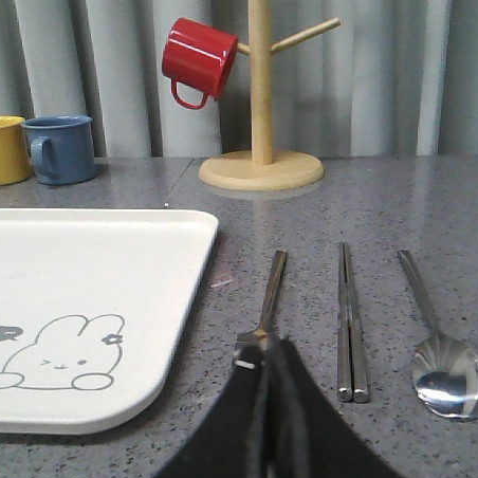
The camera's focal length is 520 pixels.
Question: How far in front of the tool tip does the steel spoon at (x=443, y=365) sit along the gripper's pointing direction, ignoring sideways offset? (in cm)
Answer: The steel spoon at (x=443, y=365): 12.9 cm.

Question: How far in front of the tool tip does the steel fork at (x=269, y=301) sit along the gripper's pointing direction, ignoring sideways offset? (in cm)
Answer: The steel fork at (x=269, y=301): 19.8 cm.

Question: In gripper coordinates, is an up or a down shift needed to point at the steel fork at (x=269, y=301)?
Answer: Shift down.

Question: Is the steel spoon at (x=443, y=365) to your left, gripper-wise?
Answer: no

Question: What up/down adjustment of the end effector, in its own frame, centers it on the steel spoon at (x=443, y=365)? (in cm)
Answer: It's 8.1 cm down in the gripper's frame.

